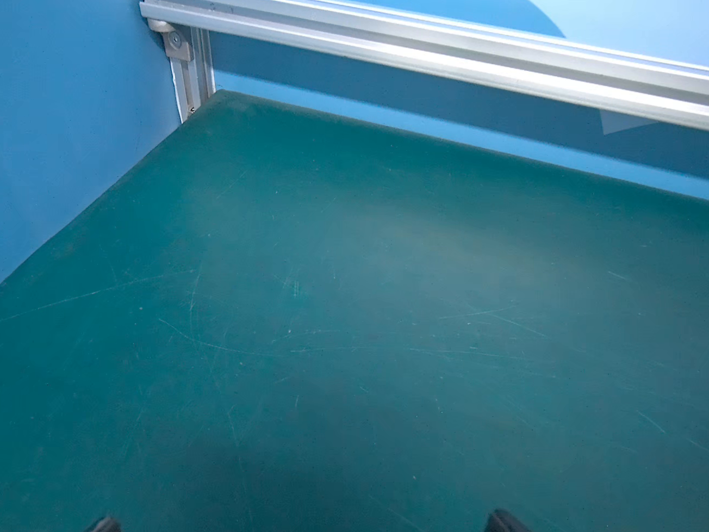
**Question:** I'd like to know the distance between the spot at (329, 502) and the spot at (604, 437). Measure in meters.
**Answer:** 0.145

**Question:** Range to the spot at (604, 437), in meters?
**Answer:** 0.199

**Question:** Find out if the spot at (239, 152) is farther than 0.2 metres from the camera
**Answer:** yes

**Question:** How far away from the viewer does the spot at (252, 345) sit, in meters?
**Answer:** 0.195

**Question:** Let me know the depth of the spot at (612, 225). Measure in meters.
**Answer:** 0.328

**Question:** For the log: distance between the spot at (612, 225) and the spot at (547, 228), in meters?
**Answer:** 0.057

